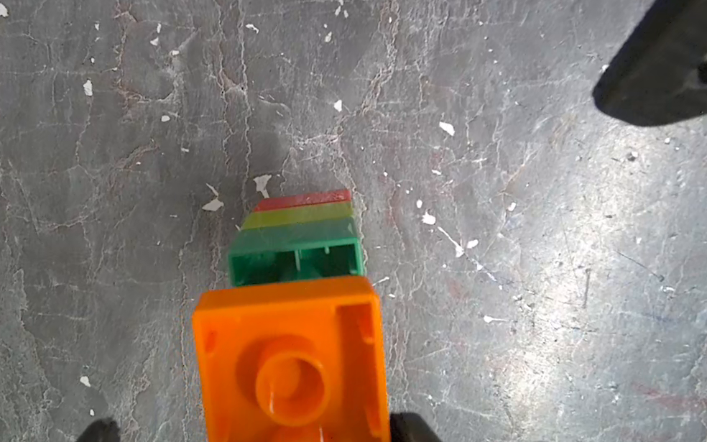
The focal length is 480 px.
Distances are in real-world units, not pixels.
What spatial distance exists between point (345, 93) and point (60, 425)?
21.4 cm

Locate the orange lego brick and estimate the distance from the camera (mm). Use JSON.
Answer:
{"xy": [299, 437], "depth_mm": 87}

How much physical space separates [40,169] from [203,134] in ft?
0.271

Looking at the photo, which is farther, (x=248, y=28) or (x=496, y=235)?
(x=496, y=235)

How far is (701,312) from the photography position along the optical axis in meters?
0.232

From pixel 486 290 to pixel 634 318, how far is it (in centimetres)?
5.8

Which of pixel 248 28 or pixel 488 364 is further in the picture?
pixel 488 364

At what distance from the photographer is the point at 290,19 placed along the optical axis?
0.196 meters

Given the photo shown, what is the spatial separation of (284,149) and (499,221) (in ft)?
0.308

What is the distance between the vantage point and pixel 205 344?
0.266 feet

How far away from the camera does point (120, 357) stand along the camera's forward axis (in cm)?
22.7

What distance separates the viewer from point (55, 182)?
205 mm

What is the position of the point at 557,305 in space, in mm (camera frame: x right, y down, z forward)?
(82, 32, 229)

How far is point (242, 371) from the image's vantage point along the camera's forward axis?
84 mm

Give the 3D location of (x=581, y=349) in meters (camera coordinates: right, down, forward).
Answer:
(0.092, 0.049, 0.234)

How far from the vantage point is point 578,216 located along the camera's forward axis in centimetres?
22.0

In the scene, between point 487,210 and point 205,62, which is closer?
point 205,62

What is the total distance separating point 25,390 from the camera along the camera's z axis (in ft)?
0.752
